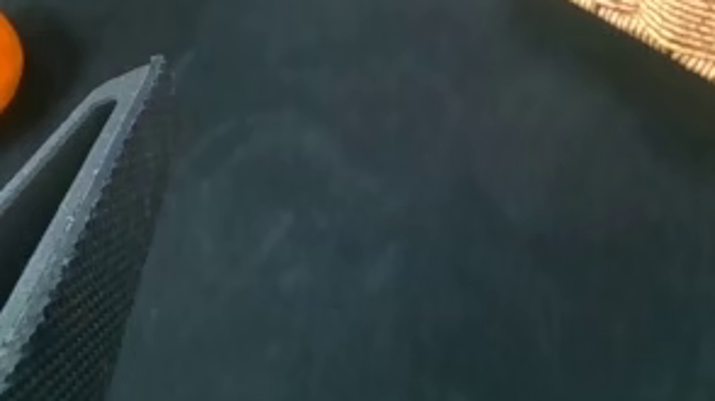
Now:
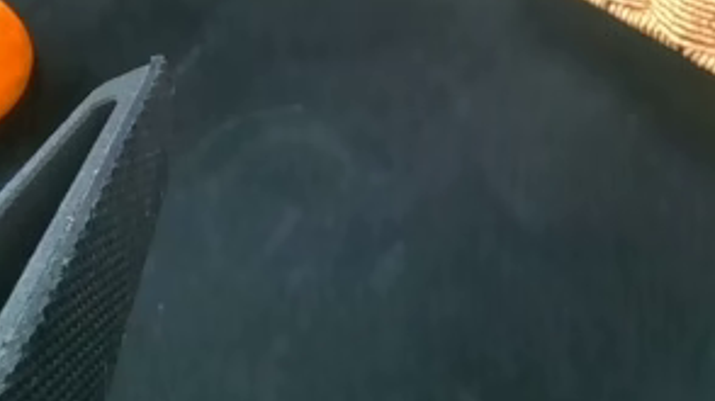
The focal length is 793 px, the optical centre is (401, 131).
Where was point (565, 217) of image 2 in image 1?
[556, 220]
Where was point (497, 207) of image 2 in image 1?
[488, 210]
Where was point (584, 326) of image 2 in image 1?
[575, 328]
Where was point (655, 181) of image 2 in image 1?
[645, 183]
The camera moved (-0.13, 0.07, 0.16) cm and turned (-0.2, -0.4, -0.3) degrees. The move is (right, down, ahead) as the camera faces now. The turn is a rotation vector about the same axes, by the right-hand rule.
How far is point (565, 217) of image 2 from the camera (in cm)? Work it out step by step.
Match in image 1: (556, 220)
Lens distortion: small
With the camera's turn undone = (556, 220) rotated by (0.2, 0.4, 0.3) degrees = (561, 218)
Parallax in x = 561 - 565 = -4 px, too small to triangulate
Depth by eye: about 27.2 cm
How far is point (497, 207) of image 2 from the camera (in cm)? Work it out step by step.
Match in image 1: (488, 210)
Lens distortion: small
With the camera's turn undone = (488, 210) rotated by (0.2, 0.4, 0.3) degrees = (493, 208)
Parallax in x = 493 - 497 = -4 px, too small to triangulate
Depth by eye: about 28.1 cm
